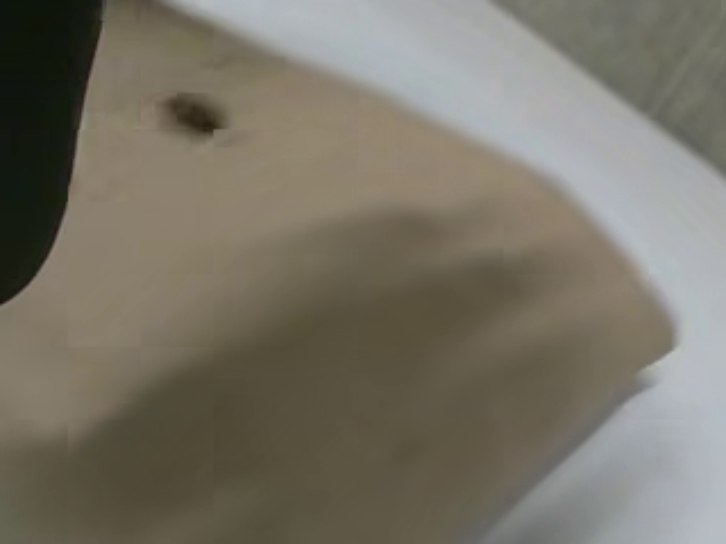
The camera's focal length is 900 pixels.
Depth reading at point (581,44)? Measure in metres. 0.681
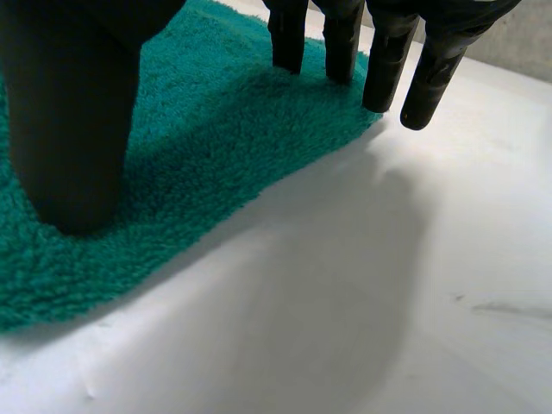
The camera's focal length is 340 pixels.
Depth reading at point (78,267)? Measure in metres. 0.085
